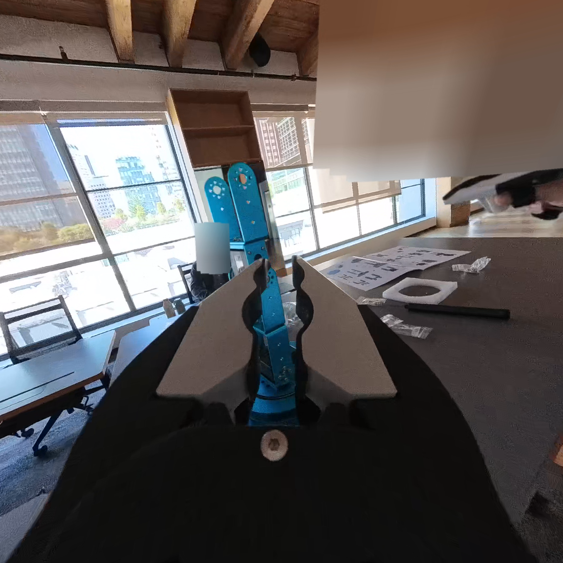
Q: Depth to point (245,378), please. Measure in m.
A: 0.071
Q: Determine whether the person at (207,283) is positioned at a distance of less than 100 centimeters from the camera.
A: No.
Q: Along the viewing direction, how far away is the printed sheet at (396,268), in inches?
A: 28.2
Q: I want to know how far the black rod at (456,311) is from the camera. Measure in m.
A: 0.440
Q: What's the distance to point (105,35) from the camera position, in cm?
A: 247.8
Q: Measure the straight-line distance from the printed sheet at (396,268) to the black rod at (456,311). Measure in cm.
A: 29.2
